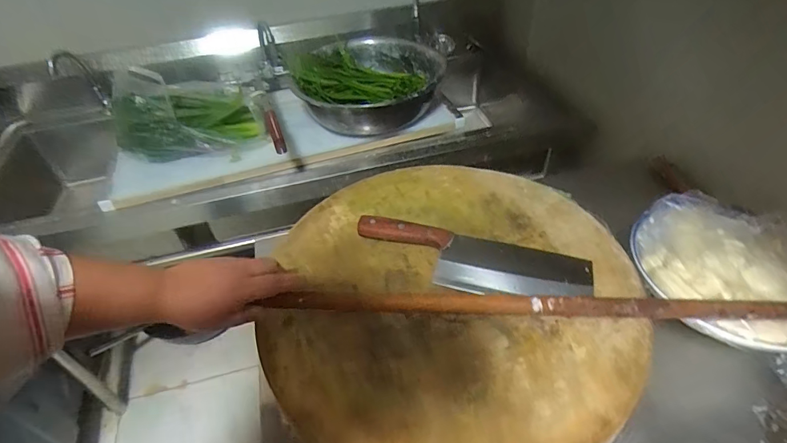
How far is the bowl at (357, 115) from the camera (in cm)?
104.6
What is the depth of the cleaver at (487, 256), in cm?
55.5
